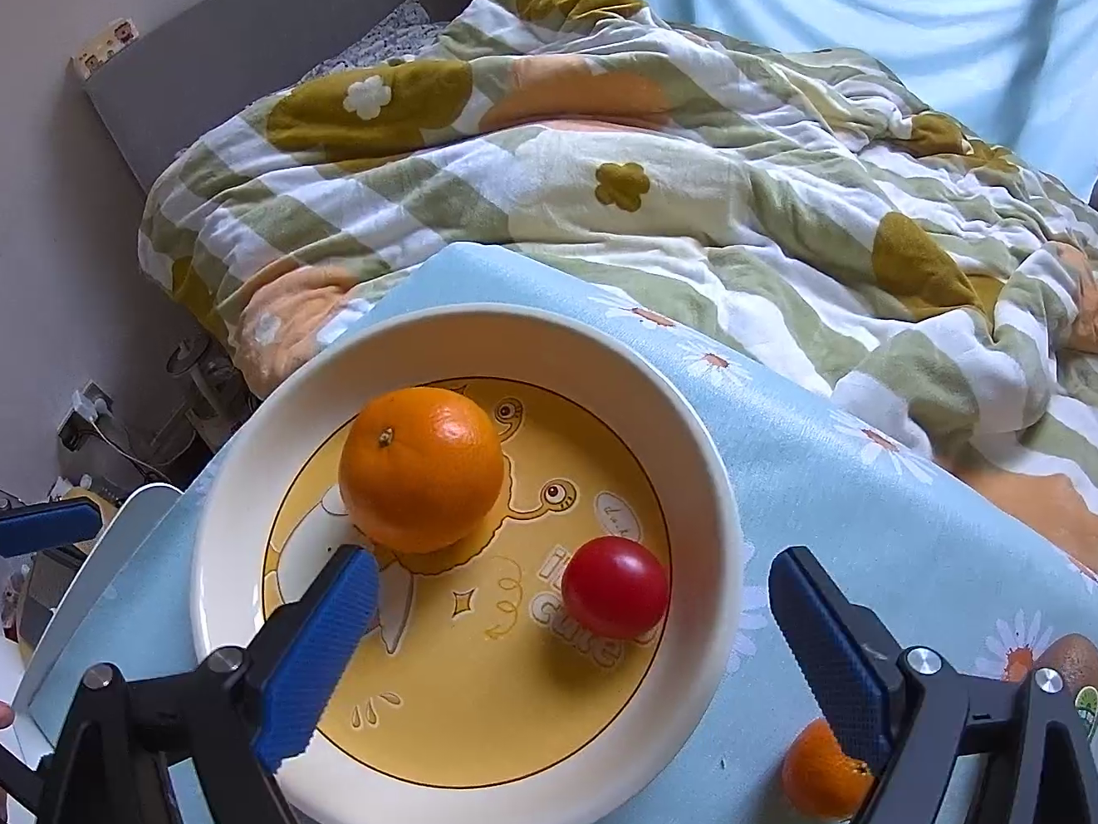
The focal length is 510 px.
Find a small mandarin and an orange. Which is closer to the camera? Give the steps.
Small mandarin: at (822, 768), depth: about 10.8 cm
Orange: at (423, 468), depth: about 15.0 cm
Compare the depths: 10.8 < 15.0
Closer to the camera: small mandarin
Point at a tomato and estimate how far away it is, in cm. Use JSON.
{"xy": [616, 589], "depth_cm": 14.3}
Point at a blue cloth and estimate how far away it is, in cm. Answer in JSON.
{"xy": [857, 478], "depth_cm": 18.4}
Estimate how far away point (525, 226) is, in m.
0.57
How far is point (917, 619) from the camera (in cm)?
14.9
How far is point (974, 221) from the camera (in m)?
0.53
